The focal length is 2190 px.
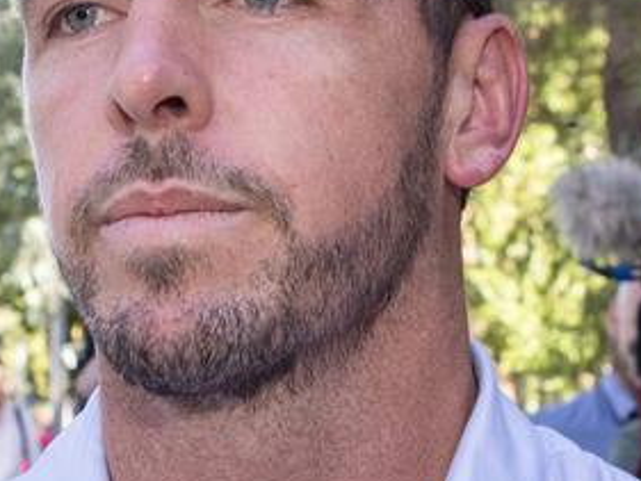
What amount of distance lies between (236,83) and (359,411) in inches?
12.9

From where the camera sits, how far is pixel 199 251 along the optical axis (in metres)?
1.93

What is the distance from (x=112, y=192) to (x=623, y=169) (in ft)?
9.34

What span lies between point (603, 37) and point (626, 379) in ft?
17.4

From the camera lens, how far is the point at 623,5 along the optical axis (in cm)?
975

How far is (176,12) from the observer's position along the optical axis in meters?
2.00

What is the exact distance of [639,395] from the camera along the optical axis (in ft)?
16.3

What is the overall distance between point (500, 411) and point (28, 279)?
18.4m

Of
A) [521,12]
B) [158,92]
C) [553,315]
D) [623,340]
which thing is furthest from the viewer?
[553,315]

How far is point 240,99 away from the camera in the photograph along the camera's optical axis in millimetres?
1976

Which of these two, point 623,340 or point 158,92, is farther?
point 623,340

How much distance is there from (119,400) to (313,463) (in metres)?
0.20

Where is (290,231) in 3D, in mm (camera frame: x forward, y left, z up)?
(1955, 26, 8)

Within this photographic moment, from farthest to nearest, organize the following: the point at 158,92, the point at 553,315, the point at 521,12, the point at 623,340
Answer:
the point at 553,315
the point at 521,12
the point at 623,340
the point at 158,92

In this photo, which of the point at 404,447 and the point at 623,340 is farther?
the point at 623,340

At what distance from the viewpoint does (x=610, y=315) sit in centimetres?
566

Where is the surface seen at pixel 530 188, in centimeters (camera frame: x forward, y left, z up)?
(1815, -172, 43)

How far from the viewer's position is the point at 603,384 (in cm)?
603

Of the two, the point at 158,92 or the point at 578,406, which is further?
the point at 578,406

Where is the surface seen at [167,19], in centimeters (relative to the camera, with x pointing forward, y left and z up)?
(199, 14, 20)

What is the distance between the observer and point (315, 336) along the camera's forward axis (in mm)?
1980

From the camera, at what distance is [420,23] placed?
2120mm

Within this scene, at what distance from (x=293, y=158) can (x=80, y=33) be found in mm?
282
